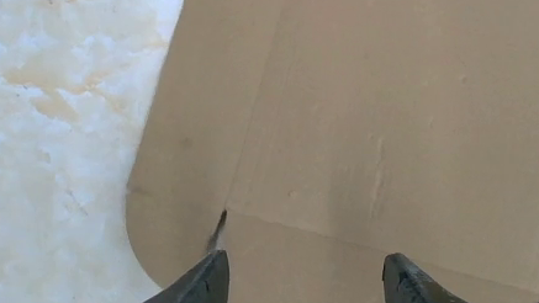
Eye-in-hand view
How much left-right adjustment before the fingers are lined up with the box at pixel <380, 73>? 40mm to the right.
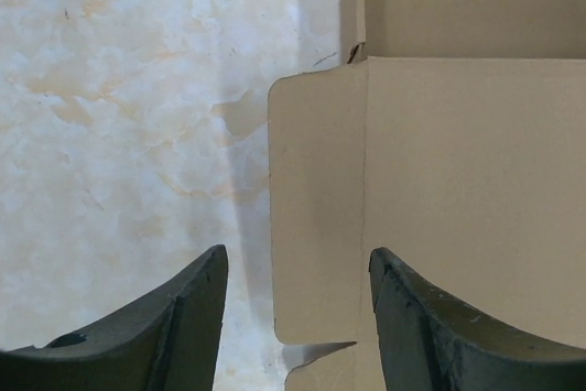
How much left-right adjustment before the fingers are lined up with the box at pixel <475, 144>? 101mm to the right.
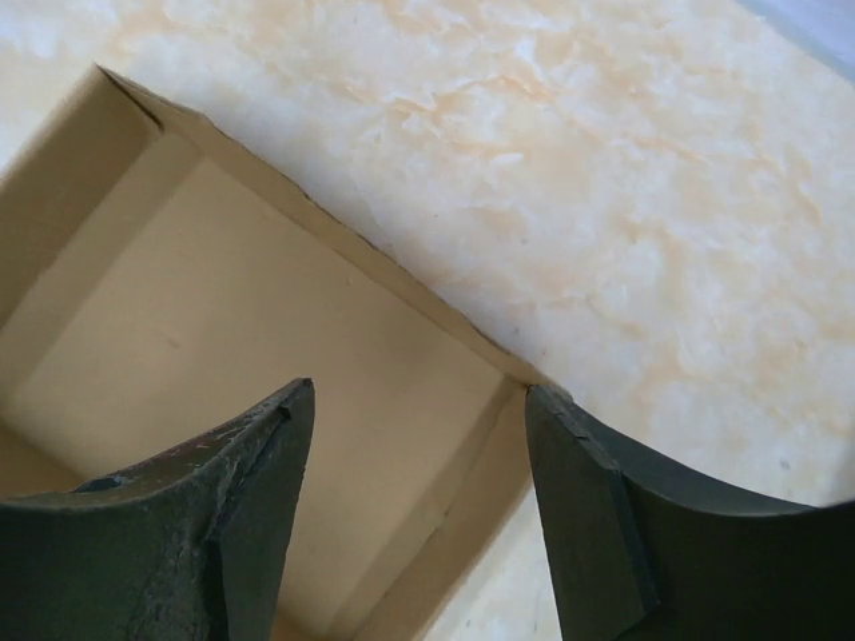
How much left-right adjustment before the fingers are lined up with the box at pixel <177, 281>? 132mm to the left.
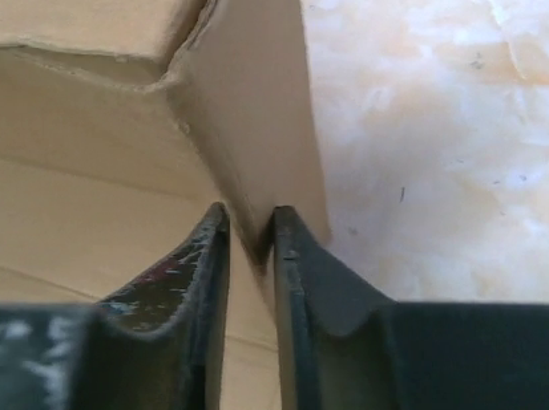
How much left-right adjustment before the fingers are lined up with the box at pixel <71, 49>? 30mm to the left.
